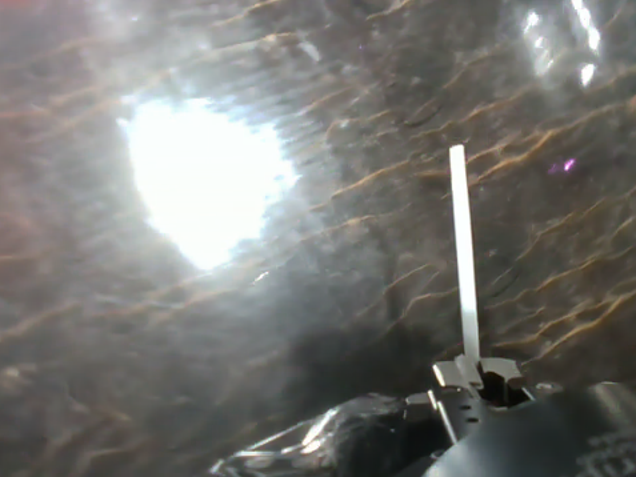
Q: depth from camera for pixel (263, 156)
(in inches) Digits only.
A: 17.7
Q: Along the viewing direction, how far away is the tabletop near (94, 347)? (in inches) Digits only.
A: 17.3
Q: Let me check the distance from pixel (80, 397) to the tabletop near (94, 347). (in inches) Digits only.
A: 1.4
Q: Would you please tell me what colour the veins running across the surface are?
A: The veins are golden brown.
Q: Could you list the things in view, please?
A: Veined glossy surface, pale stick-like piece, gripper parts, clear shiny material, bright reflections
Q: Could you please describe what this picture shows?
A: A gripper with a thin, pale stick-like piece extending from it is seen above a dark, glossy surface with brown veins and a bright glare.
